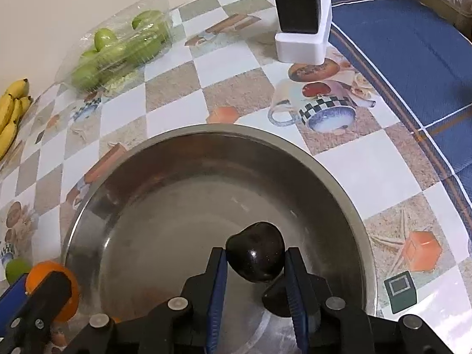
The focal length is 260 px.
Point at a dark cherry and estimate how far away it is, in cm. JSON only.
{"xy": [255, 258], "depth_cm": 11.1}
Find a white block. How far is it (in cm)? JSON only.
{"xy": [301, 48], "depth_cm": 22.3}
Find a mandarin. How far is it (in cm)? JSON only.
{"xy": [43, 269], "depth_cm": 11.4}
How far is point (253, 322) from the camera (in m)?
0.16
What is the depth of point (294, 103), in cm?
21.9
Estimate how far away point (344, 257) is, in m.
0.14
